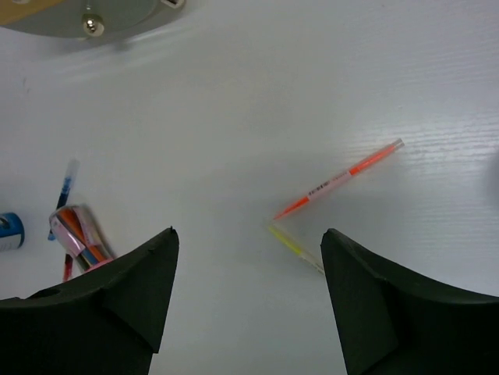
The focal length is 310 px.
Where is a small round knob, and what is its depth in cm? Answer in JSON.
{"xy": [92, 23], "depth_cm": 33.1}
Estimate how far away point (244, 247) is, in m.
0.350
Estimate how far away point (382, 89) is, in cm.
28.1
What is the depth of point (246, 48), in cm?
32.9
